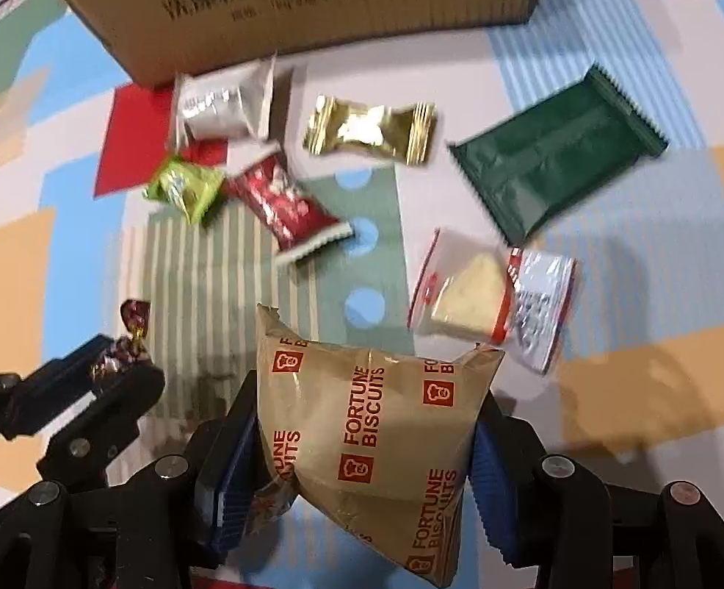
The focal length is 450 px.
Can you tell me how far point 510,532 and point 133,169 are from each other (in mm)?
256

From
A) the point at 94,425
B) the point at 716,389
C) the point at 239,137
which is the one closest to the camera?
the point at 94,425

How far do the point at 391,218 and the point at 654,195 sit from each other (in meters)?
0.121

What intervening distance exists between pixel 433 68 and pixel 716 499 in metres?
0.244

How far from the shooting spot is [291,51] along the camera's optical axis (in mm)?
221

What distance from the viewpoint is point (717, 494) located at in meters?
0.134

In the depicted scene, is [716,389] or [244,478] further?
[716,389]

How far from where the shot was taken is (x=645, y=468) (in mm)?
147

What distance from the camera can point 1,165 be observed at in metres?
0.277

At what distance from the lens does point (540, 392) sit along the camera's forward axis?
0.164 m

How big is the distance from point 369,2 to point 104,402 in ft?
0.676

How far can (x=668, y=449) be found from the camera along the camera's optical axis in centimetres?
14.6

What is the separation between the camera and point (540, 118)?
0.582 feet

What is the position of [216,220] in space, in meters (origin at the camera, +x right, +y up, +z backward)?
(-0.072, 0.036, -0.212)

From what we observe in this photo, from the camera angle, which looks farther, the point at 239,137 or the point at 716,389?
the point at 239,137

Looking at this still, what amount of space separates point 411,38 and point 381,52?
0.061 feet

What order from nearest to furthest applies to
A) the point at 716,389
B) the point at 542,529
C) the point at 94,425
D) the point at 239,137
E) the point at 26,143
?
the point at 542,529, the point at 94,425, the point at 716,389, the point at 239,137, the point at 26,143

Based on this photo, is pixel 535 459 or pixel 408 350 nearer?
pixel 535 459

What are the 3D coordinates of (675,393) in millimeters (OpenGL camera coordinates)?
(128, -43, -150)

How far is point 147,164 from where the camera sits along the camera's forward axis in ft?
0.761

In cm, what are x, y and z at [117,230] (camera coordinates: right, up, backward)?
(-13.7, 3.4, -22.6)

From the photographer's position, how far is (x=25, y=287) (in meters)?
0.237

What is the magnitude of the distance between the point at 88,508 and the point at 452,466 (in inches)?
3.04
